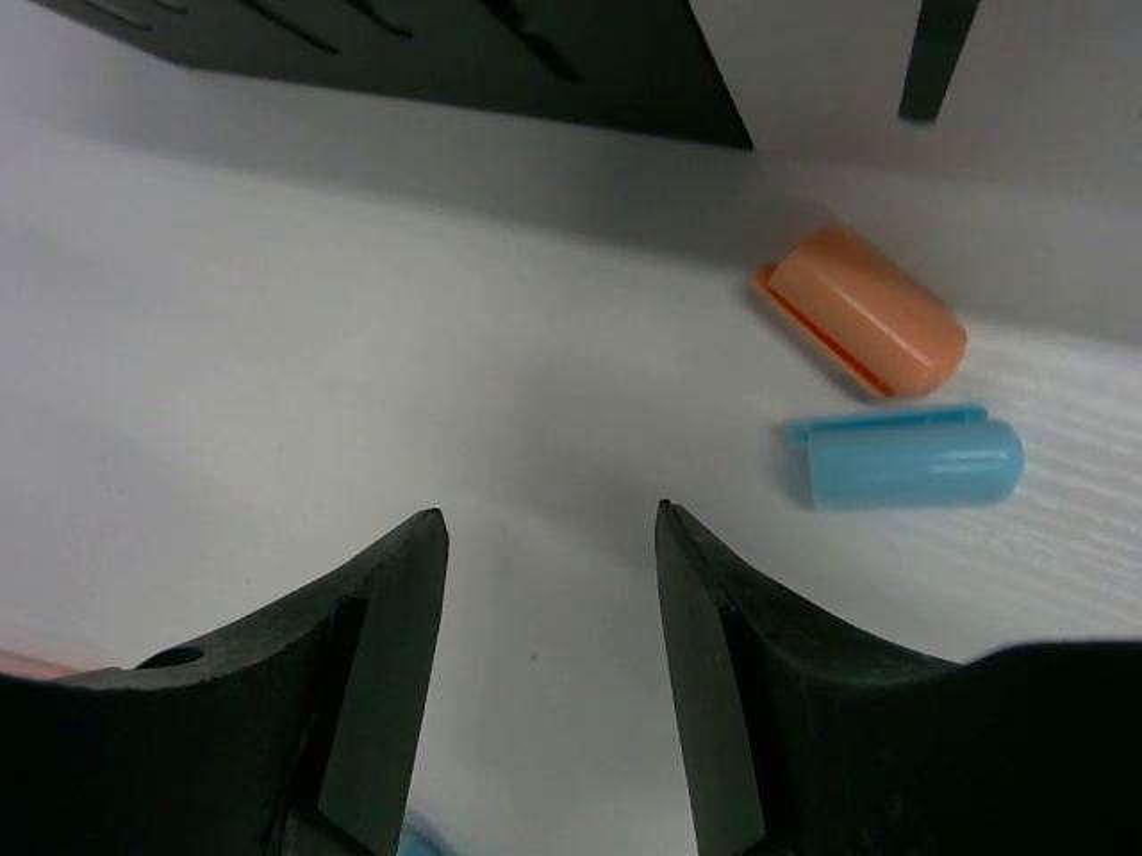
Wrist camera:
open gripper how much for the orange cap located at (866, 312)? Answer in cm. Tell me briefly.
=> Looks like 2.2 cm.
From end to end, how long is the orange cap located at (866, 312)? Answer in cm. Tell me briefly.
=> Approximately 4.1 cm.
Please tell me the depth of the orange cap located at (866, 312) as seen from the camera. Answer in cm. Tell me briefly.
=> Approximately 14.2 cm.
